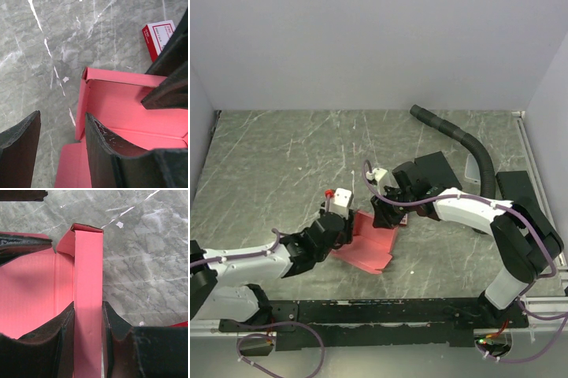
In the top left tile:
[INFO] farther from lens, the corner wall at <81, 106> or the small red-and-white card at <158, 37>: The small red-and-white card.
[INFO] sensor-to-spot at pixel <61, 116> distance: 20.5 cm.
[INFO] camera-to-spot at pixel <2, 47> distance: 20.8 cm.
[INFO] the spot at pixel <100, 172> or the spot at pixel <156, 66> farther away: The spot at pixel <156, 66>.
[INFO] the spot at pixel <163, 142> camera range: 19.4 cm.
